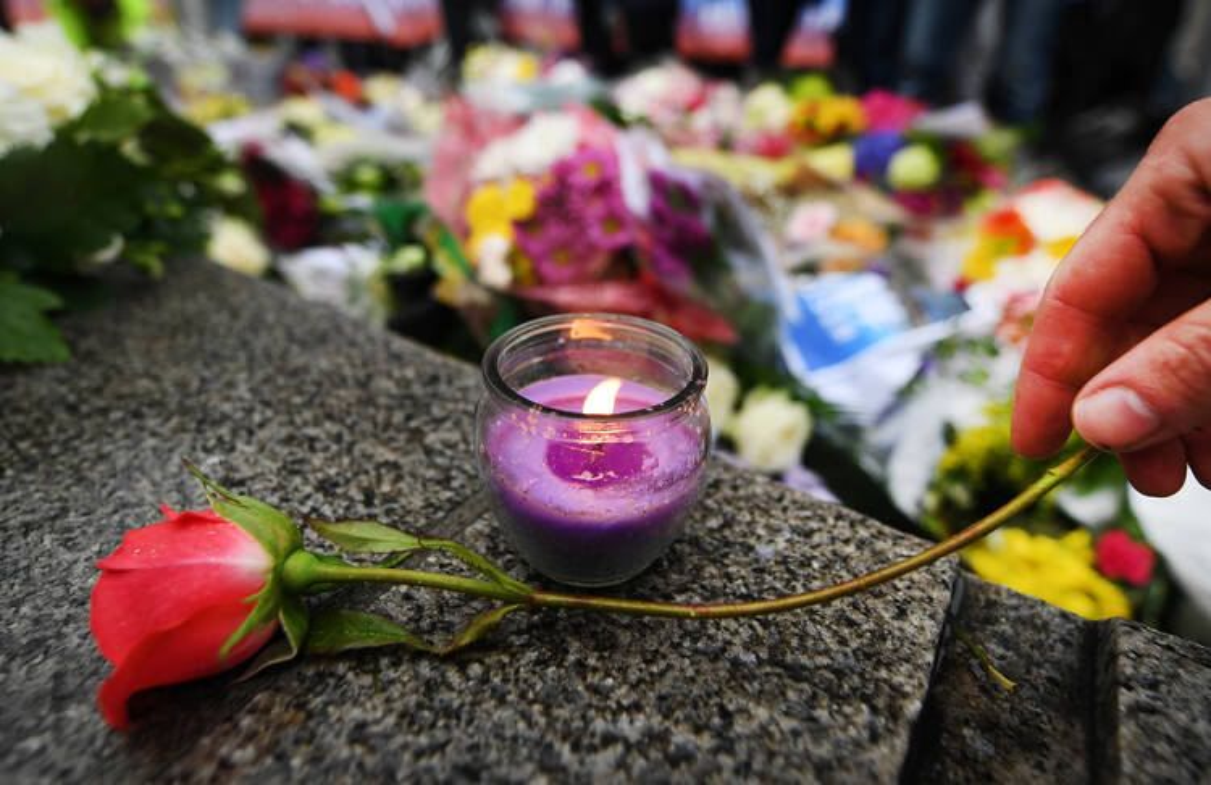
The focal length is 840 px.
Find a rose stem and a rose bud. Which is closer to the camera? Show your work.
Rose stem: pixel (649, 608), depth ≈ 24.9 cm
Rose bud: pixel (192, 596), depth ≈ 21.7 cm
Comparison: 21.7 < 24.9
Closer to the camera: rose bud
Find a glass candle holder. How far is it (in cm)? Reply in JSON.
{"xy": [593, 443], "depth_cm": 25.7}
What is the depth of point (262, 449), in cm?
35.6
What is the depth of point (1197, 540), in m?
0.357
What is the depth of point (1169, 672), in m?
0.262
